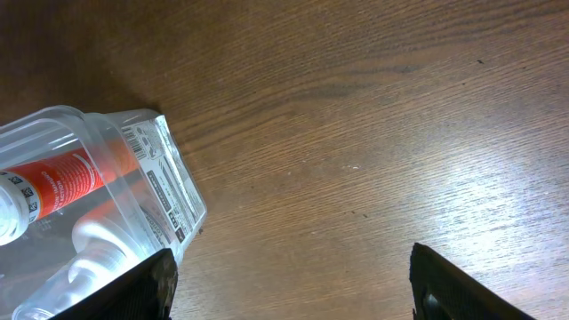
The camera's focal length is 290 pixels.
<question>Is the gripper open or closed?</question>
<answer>Open</answer>
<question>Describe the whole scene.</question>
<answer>A clear plastic bin sits on a brown wood-grain surface at the left, holding an orange-and-white bottle and other pale items. Two dark gripper fingertips show at the bottom edge. The rest of the surface is mostly bare.</answer>
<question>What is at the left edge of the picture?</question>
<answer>A clear plastic bin holding bottles</answer>
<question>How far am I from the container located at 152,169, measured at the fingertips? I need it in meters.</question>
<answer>0.14m</answer>
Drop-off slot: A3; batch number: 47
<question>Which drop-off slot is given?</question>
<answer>A3</answer>
